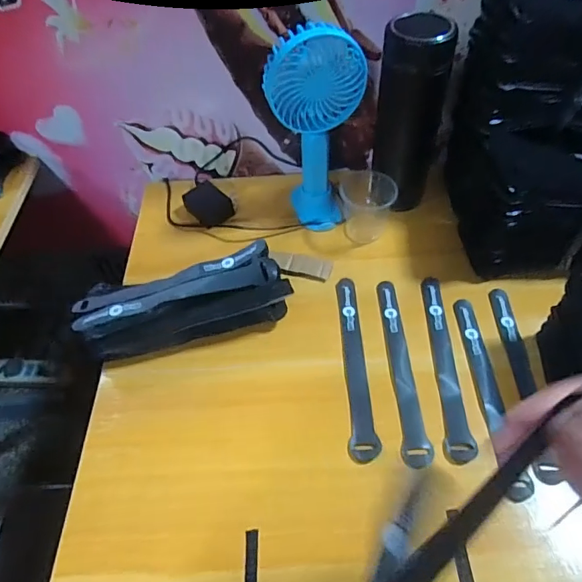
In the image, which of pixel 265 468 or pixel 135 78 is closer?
pixel 265 468

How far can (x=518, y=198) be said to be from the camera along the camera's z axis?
0.463m

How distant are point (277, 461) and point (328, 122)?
36.9 cm

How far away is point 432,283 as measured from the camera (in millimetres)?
527

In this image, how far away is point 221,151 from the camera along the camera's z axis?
684 millimetres

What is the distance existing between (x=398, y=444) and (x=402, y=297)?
169 mm

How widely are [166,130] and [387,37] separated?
1.108 ft

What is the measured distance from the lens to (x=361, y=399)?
0.442 metres

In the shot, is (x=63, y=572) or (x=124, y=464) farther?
(x=124, y=464)

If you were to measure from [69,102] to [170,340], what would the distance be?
40.6cm

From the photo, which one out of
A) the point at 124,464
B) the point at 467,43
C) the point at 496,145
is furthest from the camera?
the point at 467,43

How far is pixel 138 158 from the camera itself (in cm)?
69.9

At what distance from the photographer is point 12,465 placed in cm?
95.9

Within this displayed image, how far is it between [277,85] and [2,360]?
968mm

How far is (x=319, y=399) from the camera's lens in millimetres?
446

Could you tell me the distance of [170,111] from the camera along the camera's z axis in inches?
25.16

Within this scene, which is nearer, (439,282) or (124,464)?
(124,464)

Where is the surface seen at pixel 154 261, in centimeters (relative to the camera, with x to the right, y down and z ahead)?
(-17.1, -3.7, 58.0)

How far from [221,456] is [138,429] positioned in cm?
8.2

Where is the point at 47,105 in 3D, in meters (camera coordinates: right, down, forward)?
(-0.344, -0.262, 0.653)

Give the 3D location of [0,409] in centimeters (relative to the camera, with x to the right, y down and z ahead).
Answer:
(-62.4, 25.5, 99.4)

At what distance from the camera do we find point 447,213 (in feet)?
1.971

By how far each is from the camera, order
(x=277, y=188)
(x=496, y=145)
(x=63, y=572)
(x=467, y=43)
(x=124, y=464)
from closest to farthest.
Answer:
(x=63, y=572), (x=124, y=464), (x=496, y=145), (x=467, y=43), (x=277, y=188)
